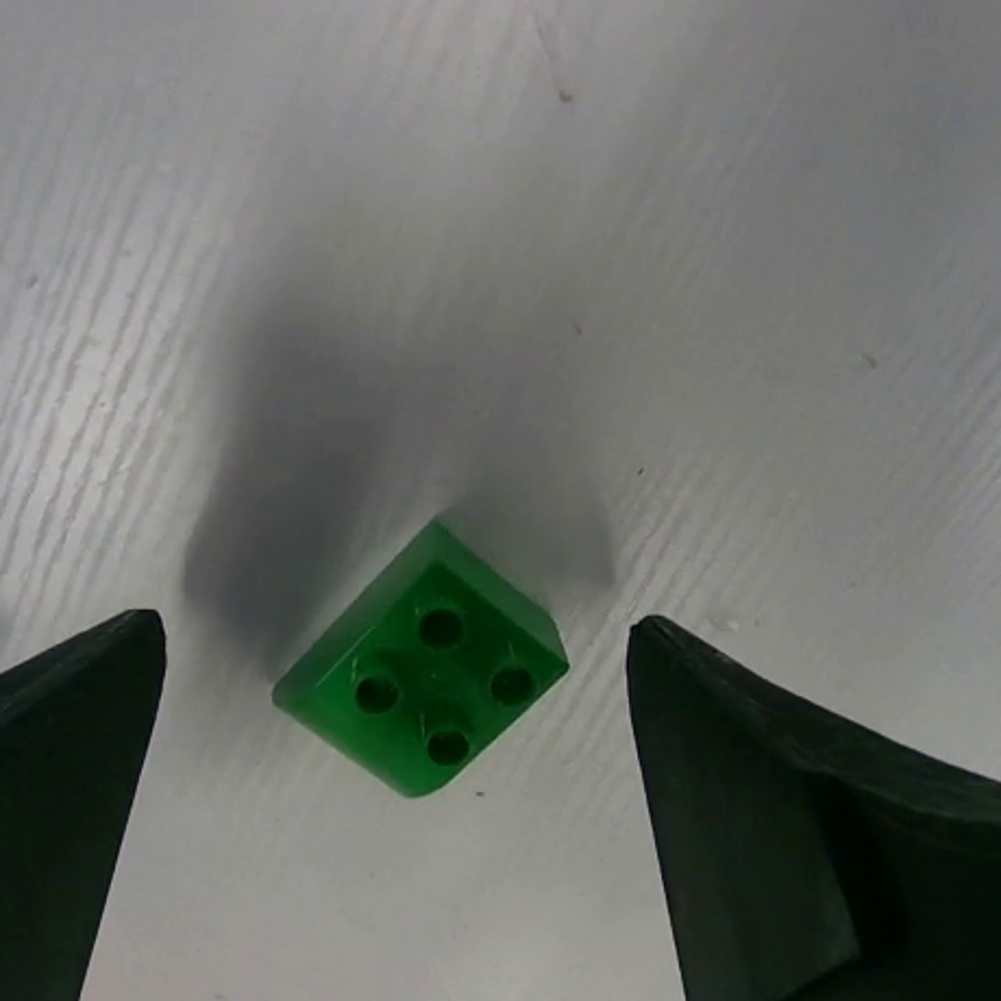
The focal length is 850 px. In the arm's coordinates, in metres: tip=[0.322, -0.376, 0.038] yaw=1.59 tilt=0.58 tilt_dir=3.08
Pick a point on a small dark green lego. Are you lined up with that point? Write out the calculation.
Small dark green lego: at (440, 653)
Going straight down, the gripper lands at: (388, 632)
Gap right in the image ≈ 0.008 m
Gap up in the image ≈ 0.001 m
Image right, in the arm's axes = (cos(yaw), sin(yaw)) = (cos(1.59), sin(1.59)) = (-0.019, 1.000)
Image up, in the arm's axes = (-sin(yaw), cos(yaw)) = (-1.000, -0.019)
Move = gap right · image right + gap up · image up = 0.008 · (-0.019, 1.000) + 0.001 · (-1.000, -0.019) = (-0.001, 0.008) m
Goal = tip + move = (0.322, -0.376) + (-0.001, 0.008) = (0.321, -0.368) m
Length of the move = √((-0.001)² + 0.008²) = 0.008 m
Lined up (within 0.02 m)? 0.008 < 0.02, so yes
